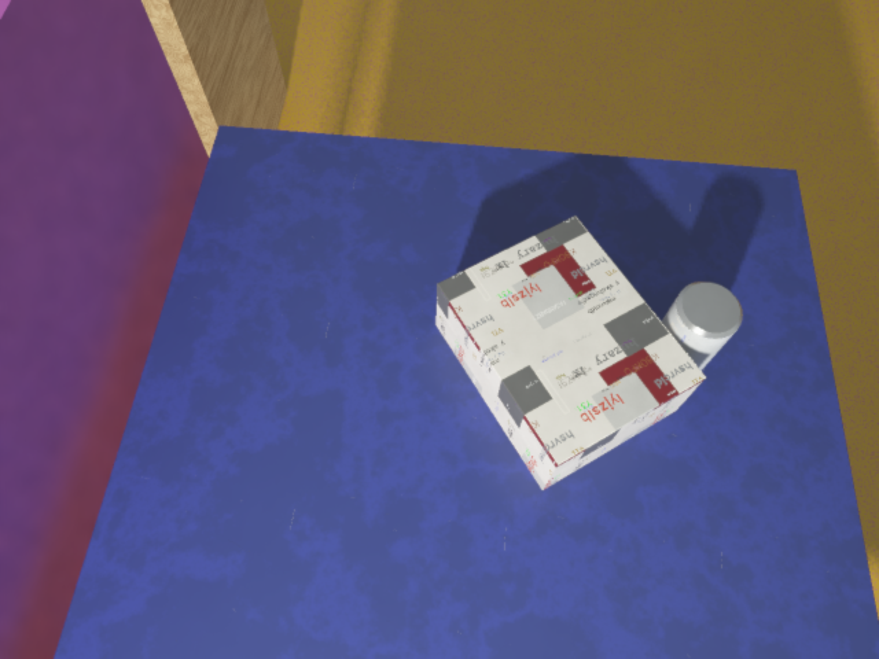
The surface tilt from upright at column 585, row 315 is 90°.
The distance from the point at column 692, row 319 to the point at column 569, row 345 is 12 centimeters.
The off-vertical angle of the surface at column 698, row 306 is 90°.
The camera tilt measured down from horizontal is 63°.
